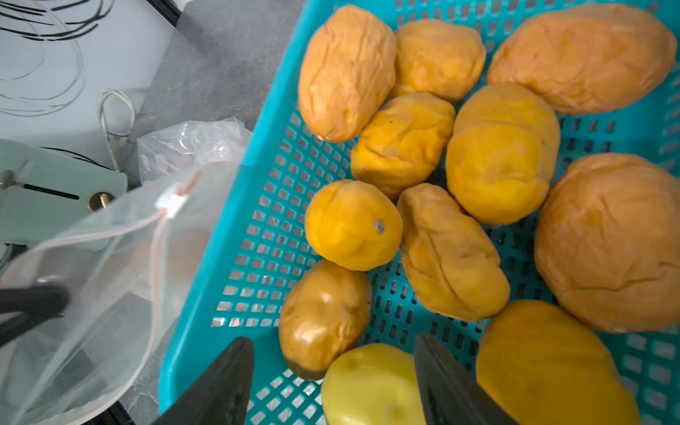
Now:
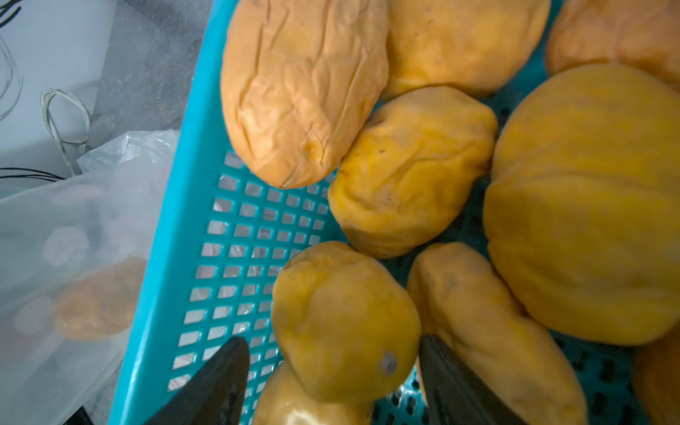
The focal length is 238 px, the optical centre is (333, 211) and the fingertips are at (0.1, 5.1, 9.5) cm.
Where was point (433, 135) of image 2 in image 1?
[421, 114]
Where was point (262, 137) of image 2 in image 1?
[321, 102]
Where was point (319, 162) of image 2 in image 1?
[350, 123]
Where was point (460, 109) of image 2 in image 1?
[436, 101]
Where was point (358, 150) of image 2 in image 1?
[375, 121]
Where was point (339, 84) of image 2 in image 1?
[366, 77]
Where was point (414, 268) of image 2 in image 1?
[401, 198]
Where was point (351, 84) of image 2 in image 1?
[373, 78]
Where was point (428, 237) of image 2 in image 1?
[416, 180]
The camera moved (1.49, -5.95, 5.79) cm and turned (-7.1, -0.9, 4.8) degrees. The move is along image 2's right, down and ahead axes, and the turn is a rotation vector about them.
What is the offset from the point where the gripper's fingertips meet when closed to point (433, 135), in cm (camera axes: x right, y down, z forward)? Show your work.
Same point in image 1: (421, 114)
Lens distortion: small, but non-square pixels can throw off triangulation
Depth ≈ 10.1 cm
Right of the camera ≈ 4.2 cm
Down from the camera ≈ -3.0 cm
From the fingertips = (right, down, depth) - fingertips = (4.2, -3.0, 10.1) - (0.1, 5.1, 9.5) = (4.1, -8.1, 0.6) cm
Between the fingers? no
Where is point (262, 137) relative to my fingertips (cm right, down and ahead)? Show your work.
Same point in image 1: (321, 102)
Lens distortion: small, but non-square pixels can throw off triangulation
Depth ≈ 8.9 cm
Right of the camera ≈ -2.6 cm
Down from the camera ≈ -2.6 cm
From the fingertips = (right, down, depth) - fingertips = (-2.6, -2.6, 8.9) - (0.1, 5.1, 9.5) = (-2.7, -7.7, -0.6) cm
Between the fingers? no
